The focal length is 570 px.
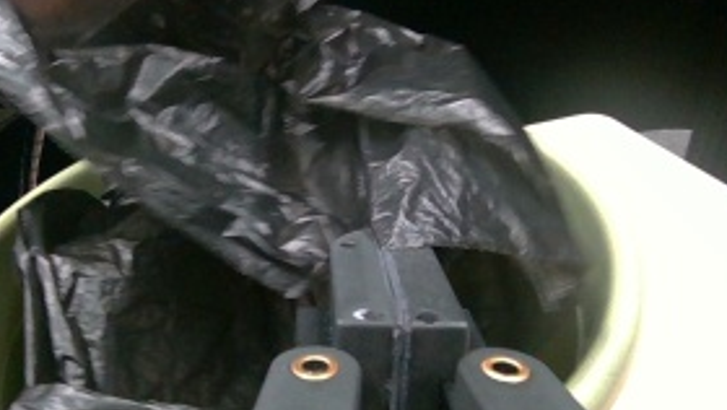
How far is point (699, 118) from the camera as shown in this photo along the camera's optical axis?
1.499m

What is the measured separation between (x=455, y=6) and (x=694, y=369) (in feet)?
3.224

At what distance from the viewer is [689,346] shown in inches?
15.06

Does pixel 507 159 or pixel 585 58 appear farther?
pixel 585 58

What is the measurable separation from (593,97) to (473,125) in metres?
1.380

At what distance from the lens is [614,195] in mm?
532

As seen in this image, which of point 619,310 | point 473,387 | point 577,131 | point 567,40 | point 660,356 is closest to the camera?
point 473,387

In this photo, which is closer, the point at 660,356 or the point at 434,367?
the point at 434,367

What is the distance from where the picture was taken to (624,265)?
0.158 m

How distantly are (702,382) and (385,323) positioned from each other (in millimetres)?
359

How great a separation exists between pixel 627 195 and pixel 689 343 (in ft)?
0.589

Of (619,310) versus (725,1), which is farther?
(725,1)

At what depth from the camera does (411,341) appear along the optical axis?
78mm

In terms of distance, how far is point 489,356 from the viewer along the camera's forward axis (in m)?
0.075

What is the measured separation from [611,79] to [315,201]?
1422mm

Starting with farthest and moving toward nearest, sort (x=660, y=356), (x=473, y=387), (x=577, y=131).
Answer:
1. (x=577, y=131)
2. (x=660, y=356)
3. (x=473, y=387)

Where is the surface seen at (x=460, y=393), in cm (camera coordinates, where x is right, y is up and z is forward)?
(1.2, -2.4, 7.1)

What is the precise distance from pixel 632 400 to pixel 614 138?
0.351m

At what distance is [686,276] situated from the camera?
1.437ft

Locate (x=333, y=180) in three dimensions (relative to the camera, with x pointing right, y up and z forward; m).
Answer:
(-0.008, 0.006, 0.141)

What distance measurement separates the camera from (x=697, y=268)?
1.459ft

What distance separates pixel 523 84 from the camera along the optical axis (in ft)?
4.401

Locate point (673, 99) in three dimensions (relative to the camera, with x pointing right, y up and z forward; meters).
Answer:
(0.764, 0.258, 1.471)
